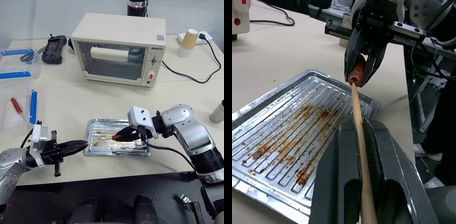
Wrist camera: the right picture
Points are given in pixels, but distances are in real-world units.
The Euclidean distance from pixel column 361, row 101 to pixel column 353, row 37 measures 0.126 m.
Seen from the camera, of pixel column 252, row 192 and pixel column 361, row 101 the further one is pixel column 361, row 101.
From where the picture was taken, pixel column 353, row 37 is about 0.194 m away.
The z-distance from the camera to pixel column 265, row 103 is 0.229 m.
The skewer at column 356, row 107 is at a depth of 0.128 m.
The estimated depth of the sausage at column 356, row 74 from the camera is 0.171 m.
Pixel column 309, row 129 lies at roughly 0.217 m from the camera.
